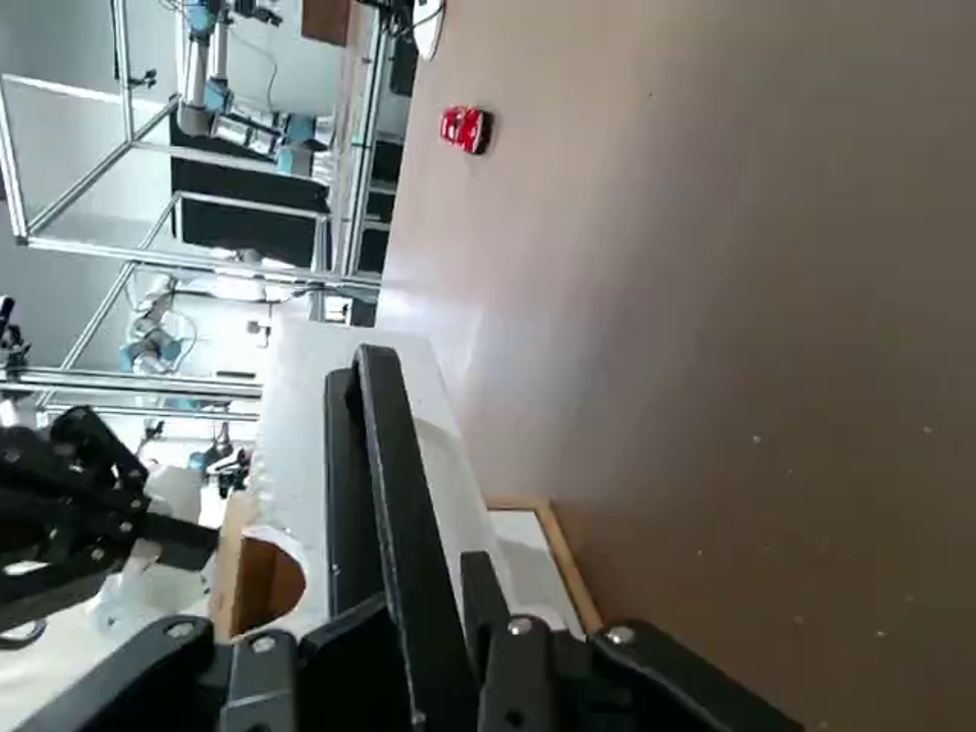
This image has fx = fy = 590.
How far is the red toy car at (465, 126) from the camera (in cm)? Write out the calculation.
Actual size ~ 4.1 cm
Endpoints: (462, 147), (469, 108)
Size in pixels = sqrt((469 - 462)**2 + (147 - 108)**2) = 40 px
Distance from the camera = focal length * actual size / size in pixels = 590 * 4.1 / 40 = 60.5 cm
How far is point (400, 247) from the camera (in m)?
1.156
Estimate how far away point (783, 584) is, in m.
0.221
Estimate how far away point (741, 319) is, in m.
0.254
